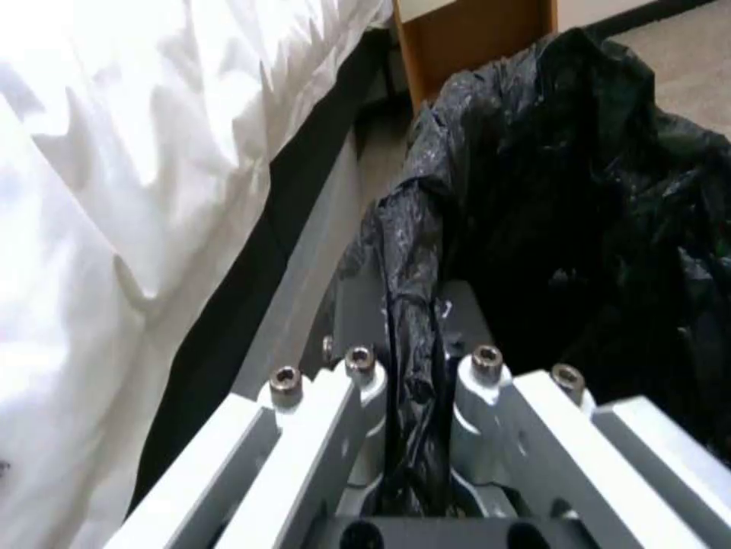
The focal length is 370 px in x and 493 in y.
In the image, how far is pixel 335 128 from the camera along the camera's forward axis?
719 mm

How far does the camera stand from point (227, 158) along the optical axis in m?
0.353

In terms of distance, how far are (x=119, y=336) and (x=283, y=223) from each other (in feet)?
0.925

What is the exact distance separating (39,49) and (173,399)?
210 mm

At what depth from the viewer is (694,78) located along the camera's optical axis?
877 mm

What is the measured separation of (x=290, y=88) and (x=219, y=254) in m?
0.224

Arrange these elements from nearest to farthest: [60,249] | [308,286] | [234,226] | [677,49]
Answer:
1. [60,249]
2. [234,226]
3. [308,286]
4. [677,49]

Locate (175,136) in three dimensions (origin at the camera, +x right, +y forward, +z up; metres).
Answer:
(-0.156, 0.305, 0.084)

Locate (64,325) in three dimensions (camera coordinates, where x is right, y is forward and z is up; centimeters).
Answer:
(-17.4, 21.3, -2.3)

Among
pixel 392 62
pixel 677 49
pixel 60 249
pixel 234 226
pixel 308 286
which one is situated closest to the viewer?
pixel 60 249

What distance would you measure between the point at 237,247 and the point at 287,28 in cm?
25.3

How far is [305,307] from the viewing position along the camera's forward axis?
0.529 meters

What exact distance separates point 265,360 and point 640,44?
1.276 metres

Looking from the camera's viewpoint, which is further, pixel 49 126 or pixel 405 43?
pixel 405 43

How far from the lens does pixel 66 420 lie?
20.7 cm

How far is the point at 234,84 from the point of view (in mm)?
373

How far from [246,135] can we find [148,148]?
11.3cm

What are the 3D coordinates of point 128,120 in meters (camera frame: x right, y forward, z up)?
(-0.175, 0.272, 0.084)

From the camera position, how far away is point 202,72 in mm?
344

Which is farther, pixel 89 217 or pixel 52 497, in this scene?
pixel 89 217

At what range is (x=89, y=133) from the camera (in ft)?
0.809

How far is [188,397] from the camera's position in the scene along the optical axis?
33.6 cm
